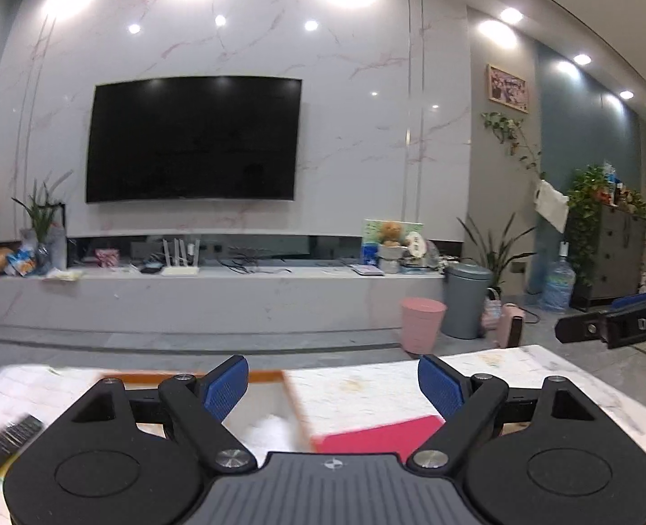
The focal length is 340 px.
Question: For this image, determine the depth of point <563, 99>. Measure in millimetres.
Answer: Approximately 2166 millimetres.

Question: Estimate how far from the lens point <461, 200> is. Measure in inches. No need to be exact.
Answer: 82 inches or so.

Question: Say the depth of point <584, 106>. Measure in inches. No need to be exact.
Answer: It's 88 inches away.

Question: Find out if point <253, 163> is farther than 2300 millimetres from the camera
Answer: no

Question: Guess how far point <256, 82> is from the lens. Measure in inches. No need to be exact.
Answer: It's 63 inches away.

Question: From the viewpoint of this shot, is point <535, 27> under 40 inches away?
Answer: no

